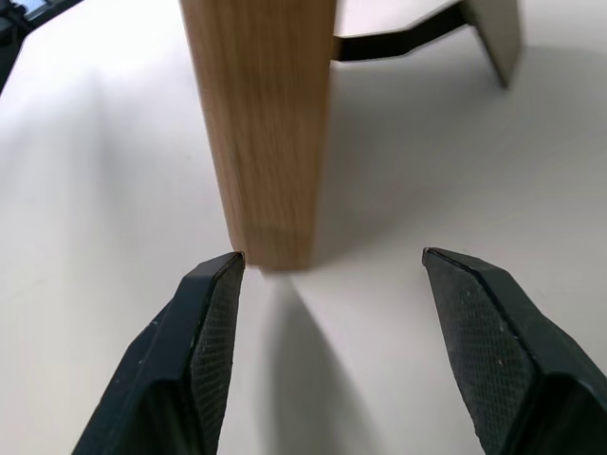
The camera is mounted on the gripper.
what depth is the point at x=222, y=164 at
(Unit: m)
0.088 meters
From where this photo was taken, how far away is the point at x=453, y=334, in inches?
3.3 inches
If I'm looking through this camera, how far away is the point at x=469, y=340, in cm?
7.6 centimeters
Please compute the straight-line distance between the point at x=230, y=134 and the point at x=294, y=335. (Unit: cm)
6.0 centimeters
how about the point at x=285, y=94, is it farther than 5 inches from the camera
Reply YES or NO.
NO
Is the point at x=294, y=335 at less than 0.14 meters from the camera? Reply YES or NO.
YES
